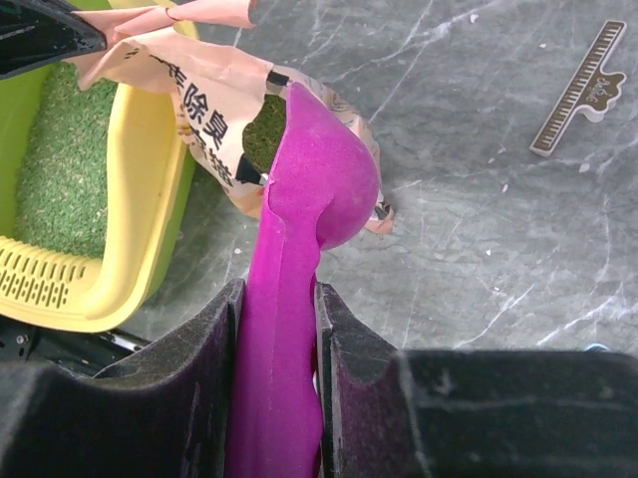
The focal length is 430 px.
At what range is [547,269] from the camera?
0.430 meters

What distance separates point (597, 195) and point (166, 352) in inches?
18.13

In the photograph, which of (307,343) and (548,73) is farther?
(548,73)

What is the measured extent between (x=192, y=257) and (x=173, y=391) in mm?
456

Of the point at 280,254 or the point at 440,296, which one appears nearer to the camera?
the point at 280,254

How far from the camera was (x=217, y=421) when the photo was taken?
9.0cm

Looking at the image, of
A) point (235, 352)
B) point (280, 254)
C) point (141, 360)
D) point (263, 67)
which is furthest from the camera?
point (263, 67)

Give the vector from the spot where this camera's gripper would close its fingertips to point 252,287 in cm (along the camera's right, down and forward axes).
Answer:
(-0.8, -0.3, -1.5)

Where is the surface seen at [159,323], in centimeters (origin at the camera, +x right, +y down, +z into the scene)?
(-18.8, 9.9, 49.9)

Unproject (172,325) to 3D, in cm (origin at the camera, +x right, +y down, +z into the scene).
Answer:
(-17.0, 10.0, 49.6)

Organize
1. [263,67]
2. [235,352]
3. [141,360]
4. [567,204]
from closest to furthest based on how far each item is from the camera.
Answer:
1. [141,360]
2. [235,352]
3. [263,67]
4. [567,204]

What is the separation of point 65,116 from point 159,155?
22.2 cm

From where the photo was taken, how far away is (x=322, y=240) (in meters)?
0.165

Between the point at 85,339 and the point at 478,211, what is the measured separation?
0.477 m

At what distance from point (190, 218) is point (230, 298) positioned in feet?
1.315

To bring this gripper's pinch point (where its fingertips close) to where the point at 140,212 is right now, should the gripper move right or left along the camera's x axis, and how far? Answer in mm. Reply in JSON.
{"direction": "left", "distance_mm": 157}

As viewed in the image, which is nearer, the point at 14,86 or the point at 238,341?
the point at 238,341

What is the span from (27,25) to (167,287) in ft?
1.021

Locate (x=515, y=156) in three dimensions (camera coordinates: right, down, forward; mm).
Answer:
(199, -83, 446)

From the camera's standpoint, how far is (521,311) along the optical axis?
431 mm

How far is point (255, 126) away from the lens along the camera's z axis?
28.4cm

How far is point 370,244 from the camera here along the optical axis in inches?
18.25

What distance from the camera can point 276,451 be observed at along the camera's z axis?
97mm

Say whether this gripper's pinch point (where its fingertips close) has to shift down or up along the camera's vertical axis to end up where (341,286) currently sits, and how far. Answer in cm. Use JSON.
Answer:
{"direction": "down", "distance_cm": 3.3}

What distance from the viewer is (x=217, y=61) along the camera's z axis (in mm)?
248

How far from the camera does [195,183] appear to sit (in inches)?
19.95

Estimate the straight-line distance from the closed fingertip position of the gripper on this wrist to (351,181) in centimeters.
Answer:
5.6
